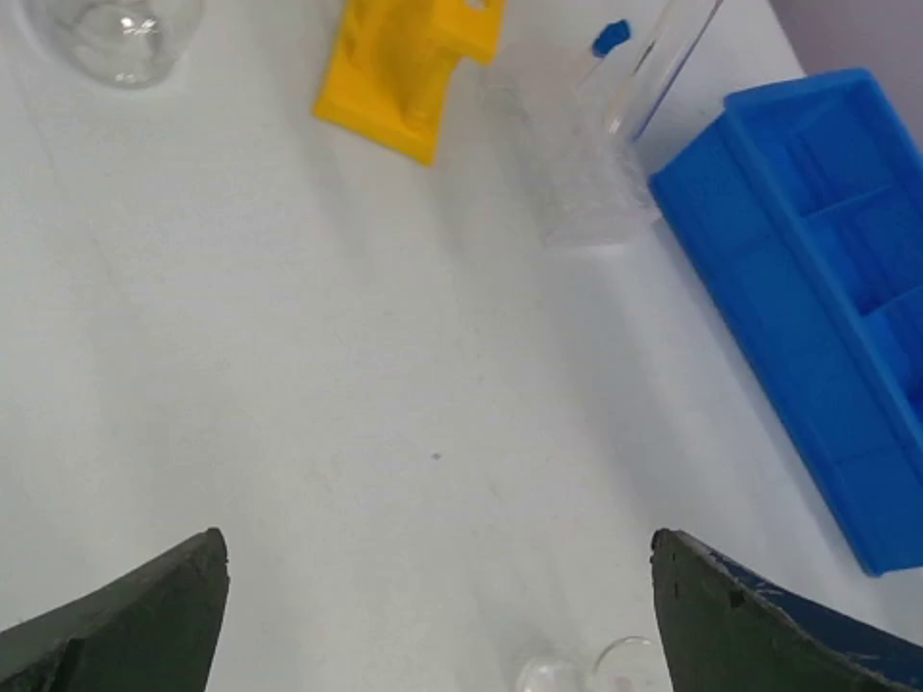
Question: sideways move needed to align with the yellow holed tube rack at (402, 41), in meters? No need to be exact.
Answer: 0.02m left

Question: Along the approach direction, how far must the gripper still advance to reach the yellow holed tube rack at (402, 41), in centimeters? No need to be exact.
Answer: About 38cm

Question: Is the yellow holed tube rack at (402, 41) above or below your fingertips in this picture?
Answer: Above

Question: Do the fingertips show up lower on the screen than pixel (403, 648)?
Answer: No

